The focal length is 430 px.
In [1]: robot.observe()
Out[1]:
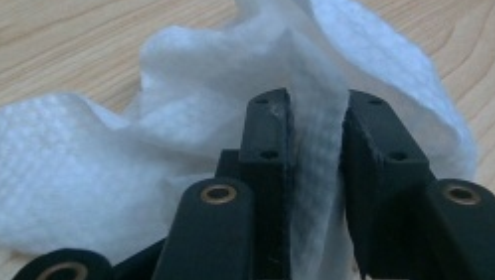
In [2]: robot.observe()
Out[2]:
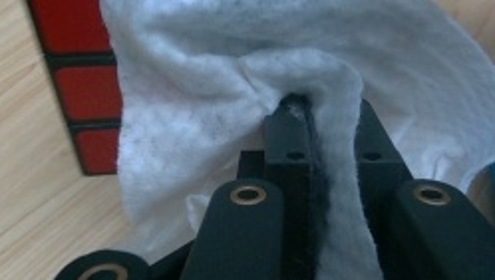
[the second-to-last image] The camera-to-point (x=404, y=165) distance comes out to 7.2 centimetres.
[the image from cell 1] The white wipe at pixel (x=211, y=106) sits 11.3 centimetres from the camera.
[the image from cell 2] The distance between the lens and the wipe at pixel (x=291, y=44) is 7.9 centimetres.
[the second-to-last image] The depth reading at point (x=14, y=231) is 9.9 centimetres.
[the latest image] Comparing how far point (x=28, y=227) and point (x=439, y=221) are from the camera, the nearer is point (x=439, y=221).
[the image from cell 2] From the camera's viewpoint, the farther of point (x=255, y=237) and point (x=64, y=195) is point (x=64, y=195).
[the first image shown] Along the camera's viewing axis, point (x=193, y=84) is 11.7 centimetres out.
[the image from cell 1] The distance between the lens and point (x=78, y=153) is 10.8 centimetres.
